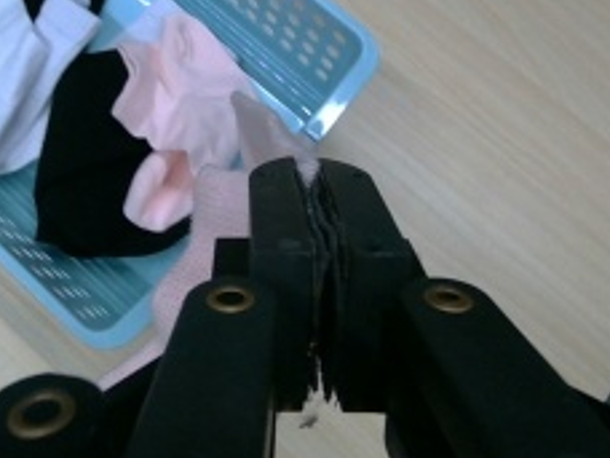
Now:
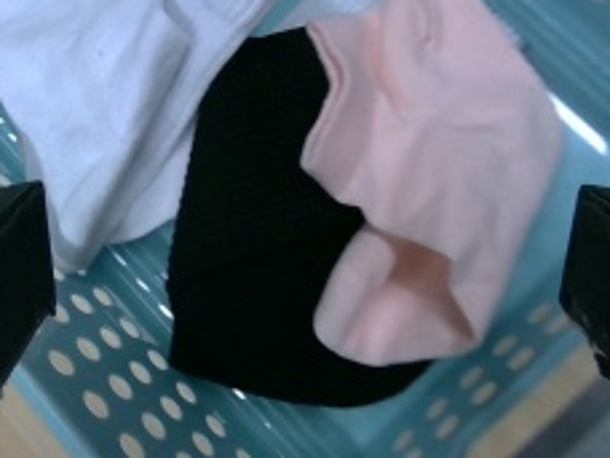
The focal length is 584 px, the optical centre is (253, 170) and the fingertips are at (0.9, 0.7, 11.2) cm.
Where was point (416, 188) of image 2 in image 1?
[175, 126]
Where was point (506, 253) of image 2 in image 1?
[222, 156]
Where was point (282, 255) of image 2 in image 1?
[103, 169]
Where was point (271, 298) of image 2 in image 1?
[97, 193]
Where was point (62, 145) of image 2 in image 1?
out of view
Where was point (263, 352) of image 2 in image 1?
[91, 227]
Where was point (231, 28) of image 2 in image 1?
[73, 43]
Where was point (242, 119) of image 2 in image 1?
[79, 95]
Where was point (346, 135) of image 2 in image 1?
[138, 102]
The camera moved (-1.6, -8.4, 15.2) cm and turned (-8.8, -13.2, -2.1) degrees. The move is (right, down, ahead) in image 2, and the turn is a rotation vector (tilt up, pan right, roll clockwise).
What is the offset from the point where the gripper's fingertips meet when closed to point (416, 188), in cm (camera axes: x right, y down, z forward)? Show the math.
Match in image 1: (175, 126)
Lens distortion: small
Corrected for the turn = (175, 126) rotated by (8.8, 13.2, 2.1) degrees = (314, 34)
Shift in y = 34 - 188 = -154 px
Pixels from centre = 34 - 170 = -136 px
Depth = (focal length * move down - pixels from centre * move ahead) / shift = (584 * (-8.4) - (-136) * 15.2) / (-154) = (-4905.6 - (-2067.2)) / (-154) = -2838.4 / (-154) = 18.4 cm
Right of the camera = (x - centre x) * depth / focal length = (416 - 253) * 18.4 / 584 = 5.1 cm
Down from the camera = (y - centre y) * depth / focal length = (188 - 170) * 18.4 / 584 = 0.6 cm
Offset = (right, down, depth) - fingertips = (5.1, 0.6, 18.4) - (0.9, 0.7, 11.2) = (4.2, -0.1, 7.2) cm
Would closing now pinch that exact spot? no
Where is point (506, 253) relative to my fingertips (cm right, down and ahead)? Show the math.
Match in image 1: (222, 156)
Lens distortion: small
Corrected for the turn = (222, 156) rotated by (8.8, 13.2, 2.1) degrees = (361, 65)
Shift in y = 65 - 253 = -188 px
Pixels from centre = 65 - 170 = -105 px
Depth = (focal length * move down - pixels from centre * move ahead) / shift = (584 * (-8.4) - (-105) * 15.2) / (-188) = (-4905.6 - (-1596)) / (-188) = -3309.6 / (-188) = 17.6 cm
Right of the camera = (x - centre x) * depth / focal length = (506 - 253) * 17.6 / 584 = 7.6 cm
Down from the camera = (y - centre y) * depth / focal length = (253 - 170) * 17.6 / 584 = 2.5 cm
Offset = (right, down, depth) - fingertips = (7.6, 2.5, 17.6) - (0.9, 0.7, 11.2) = (6.7, 1.8, 6.4) cm
Would closing now pinch that exact spot? no
